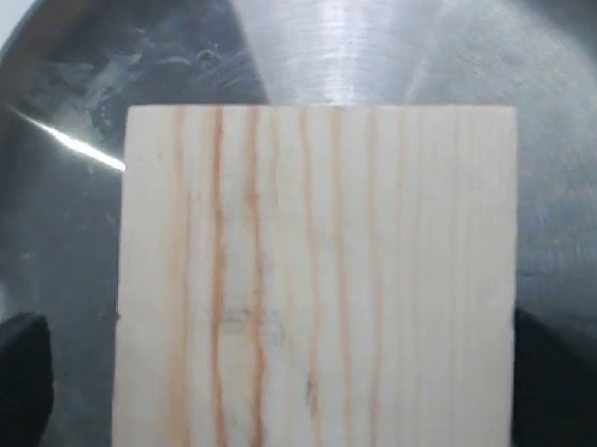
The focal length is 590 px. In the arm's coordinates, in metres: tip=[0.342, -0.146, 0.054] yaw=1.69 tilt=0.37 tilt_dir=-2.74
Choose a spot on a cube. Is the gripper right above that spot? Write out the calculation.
Cube: pixel (321, 295)
Where the gripper would land: (278, 377)
Error right in the picture ≈ 0.009 m
Error up in the picture ≈ 0.017 m
Picture right, in the arm's axes = (cos(yaw), sin(yaw)) = (cos(1.69), sin(1.69)) = (-0.119, 0.993)
Picture up, in the arm's axes = (-sin(yaw), cos(yaw)) = (-0.993, -0.119)
Move = error right * picture right + error up * picture up = 0.009 * (-0.119, 0.993) + 0.017 * (-0.993, -0.119) = (-0.018, 0.007) m
Goal = tip + move = (0.342, -0.146) + (-0.018, 0.007) = (0.324, -0.139) m
Distance to move = sqrt((-0.018)^2 + 0.007^2) = 0.019 m
Lined up (within 0.02 m)? 0.019 < 0.02, so yes
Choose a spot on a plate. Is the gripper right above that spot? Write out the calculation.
Plate: pixel (369, 29)
Where the gripper would land: (278, 377)
Error right in the picture ≈ 0.022 m
Error up in the picture ≈ 0.093 m
Picture right, in the arm's axes = (cos(yaw), sin(yaw)) = (cos(1.69), sin(1.69)) = (-0.119, 0.993)
Picture up, in the arm's axes = (-sin(yaw), cos(yaw)) = (-0.993, -0.119)
Move = error right * picture right + error up * picture up = 0.022 * (-0.119, 0.993) + 0.093 * (-0.993, -0.119) = (-0.095, 0.011) m
Goal = tip + move = (0.342, -0.146) + (-0.095, 0.011) = (0.247, -0.135) m
Distance to move = sqrt((-0.095)^2 + 0.011^2) = 0.096 m
Lined up (within 0.02 m)? 0.096 >= 0.02, so no
